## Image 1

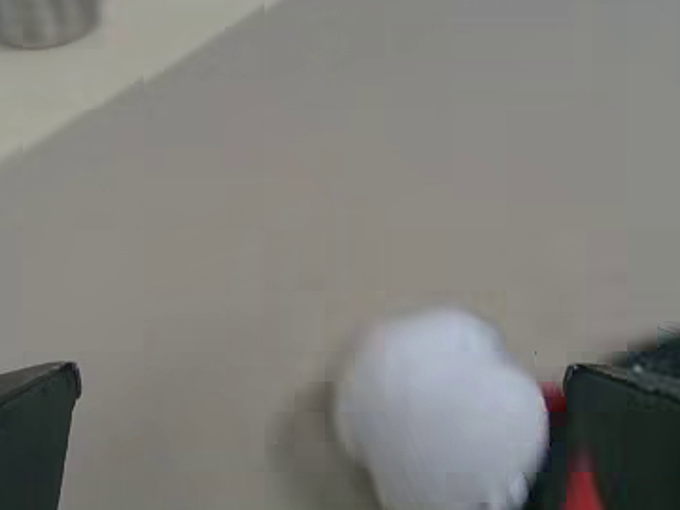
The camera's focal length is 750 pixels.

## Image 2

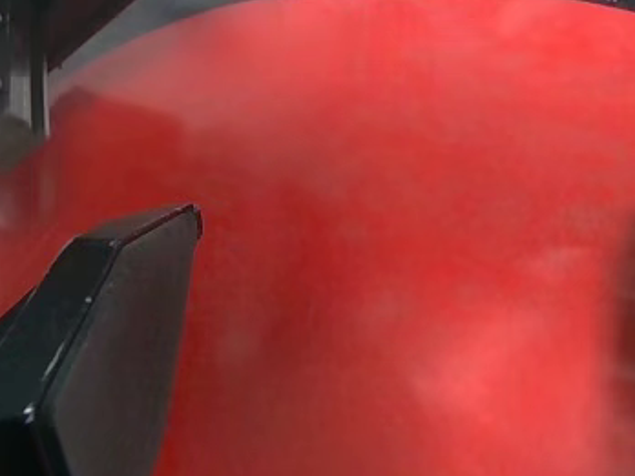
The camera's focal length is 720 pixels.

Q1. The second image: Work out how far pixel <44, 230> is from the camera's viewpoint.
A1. 120 mm

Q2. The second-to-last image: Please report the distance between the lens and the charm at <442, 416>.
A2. 217 mm

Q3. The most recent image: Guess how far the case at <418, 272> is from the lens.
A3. 108 mm

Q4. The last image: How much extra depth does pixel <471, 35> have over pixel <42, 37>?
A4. 34 mm

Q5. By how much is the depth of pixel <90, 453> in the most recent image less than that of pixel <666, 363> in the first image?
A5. 180 mm

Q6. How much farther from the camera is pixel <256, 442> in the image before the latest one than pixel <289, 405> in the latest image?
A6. 130 mm

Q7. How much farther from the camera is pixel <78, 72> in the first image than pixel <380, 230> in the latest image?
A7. 372 mm

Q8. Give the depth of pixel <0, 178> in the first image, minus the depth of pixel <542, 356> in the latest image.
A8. 277 mm

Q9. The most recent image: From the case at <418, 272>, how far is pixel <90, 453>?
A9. 54 mm

